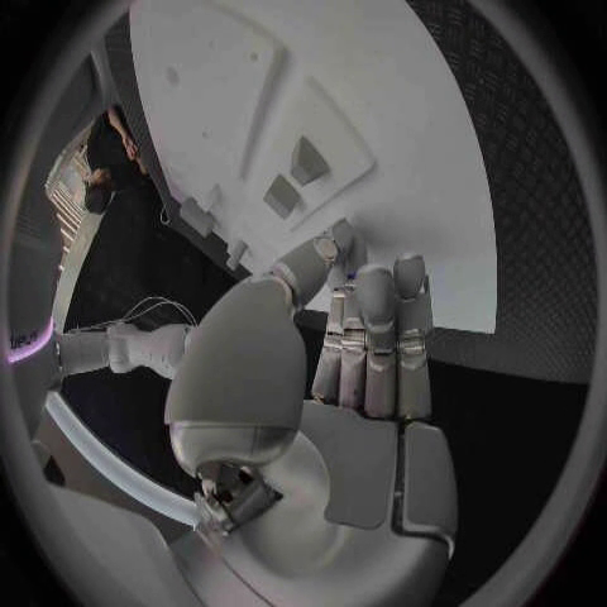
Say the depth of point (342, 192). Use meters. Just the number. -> 0.105
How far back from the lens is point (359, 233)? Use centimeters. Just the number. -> 12.2
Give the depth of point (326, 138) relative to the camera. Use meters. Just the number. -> 0.076
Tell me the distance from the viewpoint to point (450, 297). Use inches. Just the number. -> 4.4
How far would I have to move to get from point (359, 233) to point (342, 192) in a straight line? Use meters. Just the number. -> 0.029
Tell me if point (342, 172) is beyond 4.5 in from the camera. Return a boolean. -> False
